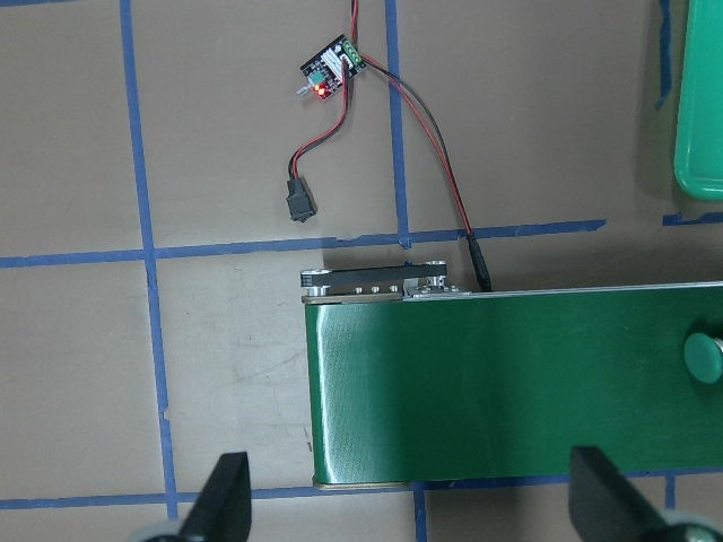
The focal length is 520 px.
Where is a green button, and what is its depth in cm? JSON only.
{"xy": [704, 350], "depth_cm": 40.5}
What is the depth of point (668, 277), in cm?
48.1
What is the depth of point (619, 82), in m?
0.47
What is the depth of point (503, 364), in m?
0.42
